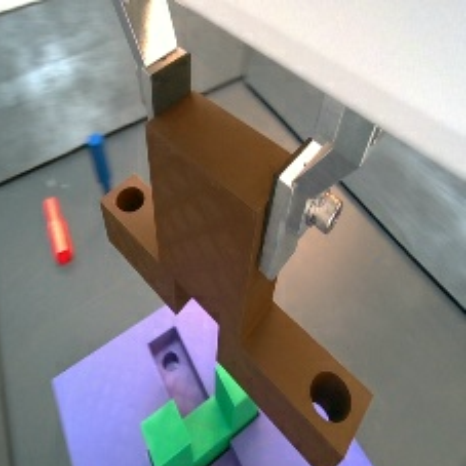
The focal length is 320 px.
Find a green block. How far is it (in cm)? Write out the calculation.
Pixel: (165, 434)
Endpoints: (150, 453), (189, 438)
Span in the image = sqrt((189 - 150)**2 + (453 - 438)**2) = 42 px
True span ~ 3.0 cm
Depth = focal length * true span / span in the image = 320 * 3.0 / 42 = 22.9 cm
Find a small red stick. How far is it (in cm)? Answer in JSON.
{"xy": [60, 239], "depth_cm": 46.9}
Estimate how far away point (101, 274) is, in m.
0.461
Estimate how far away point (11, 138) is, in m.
0.558
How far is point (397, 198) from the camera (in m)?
0.464
